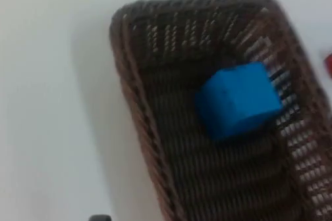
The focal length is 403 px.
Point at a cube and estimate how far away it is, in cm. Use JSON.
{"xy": [238, 100], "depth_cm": 35.4}
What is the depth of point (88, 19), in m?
0.424
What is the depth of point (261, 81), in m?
0.368
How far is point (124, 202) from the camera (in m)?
0.365
